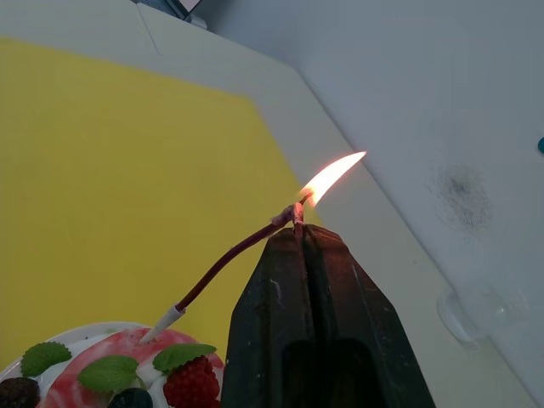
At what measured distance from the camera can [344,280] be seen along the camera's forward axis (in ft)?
0.227

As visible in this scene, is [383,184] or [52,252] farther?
[383,184]

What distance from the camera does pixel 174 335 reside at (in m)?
0.150

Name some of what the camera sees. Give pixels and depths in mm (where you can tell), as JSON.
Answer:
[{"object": "cake", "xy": [127, 366], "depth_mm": 124}, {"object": "thin reddish-brown candle", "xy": [234, 253]}]

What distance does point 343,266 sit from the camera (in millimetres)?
73

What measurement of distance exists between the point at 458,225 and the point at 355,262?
571 mm

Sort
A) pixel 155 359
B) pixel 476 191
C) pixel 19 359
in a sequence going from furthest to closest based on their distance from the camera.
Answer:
pixel 476 191, pixel 19 359, pixel 155 359

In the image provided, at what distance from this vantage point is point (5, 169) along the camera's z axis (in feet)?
0.704

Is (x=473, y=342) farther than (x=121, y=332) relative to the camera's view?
Yes

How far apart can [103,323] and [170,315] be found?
5.3 centimetres

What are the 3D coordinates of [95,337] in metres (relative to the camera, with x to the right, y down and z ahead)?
(-0.088, 0.067, 0.162)

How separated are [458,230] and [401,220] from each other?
96mm

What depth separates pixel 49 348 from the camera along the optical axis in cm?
14.7

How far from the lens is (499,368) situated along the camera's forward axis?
1.599ft

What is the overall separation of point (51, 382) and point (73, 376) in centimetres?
2.2

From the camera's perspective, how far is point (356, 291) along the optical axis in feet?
0.219

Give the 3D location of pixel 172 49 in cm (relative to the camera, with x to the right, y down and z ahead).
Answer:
(-15.1, -23.1, 49.6)

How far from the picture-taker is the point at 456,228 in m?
0.566
